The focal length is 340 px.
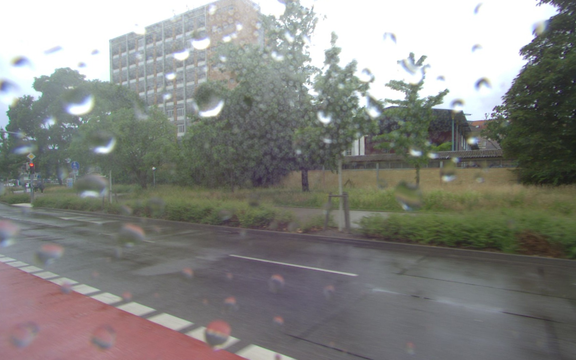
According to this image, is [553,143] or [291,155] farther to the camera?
[291,155]

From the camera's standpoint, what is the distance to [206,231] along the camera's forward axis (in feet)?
42.0

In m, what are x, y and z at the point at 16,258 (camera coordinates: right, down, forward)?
(-5.70, 1.59, 7.05)

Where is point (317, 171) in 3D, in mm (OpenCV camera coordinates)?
(2861, -784, 33383)

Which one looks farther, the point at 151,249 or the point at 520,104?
the point at 520,104

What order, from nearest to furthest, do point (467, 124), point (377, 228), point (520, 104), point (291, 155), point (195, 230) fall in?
point (377, 228), point (195, 230), point (520, 104), point (291, 155), point (467, 124)

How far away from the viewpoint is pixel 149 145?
108ft

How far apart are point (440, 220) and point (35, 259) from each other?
30.4 feet

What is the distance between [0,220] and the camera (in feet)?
47.9

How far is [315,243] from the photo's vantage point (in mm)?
9260

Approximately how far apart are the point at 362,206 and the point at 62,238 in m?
12.2

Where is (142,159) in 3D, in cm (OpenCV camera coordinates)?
(-1418, -196, 3299)

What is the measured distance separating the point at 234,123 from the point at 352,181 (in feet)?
41.9

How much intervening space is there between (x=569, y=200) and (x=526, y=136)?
17.2ft

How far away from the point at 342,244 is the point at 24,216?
1578 cm

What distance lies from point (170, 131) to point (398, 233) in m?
27.7

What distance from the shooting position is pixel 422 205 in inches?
602

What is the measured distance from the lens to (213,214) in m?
12.9

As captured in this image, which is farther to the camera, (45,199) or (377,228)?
(45,199)

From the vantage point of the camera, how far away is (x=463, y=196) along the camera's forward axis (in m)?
15.1

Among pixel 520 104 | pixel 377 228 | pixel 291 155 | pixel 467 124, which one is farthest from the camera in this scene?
pixel 467 124

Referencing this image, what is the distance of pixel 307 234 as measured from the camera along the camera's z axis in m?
10.2

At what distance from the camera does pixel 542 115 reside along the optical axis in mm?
15918
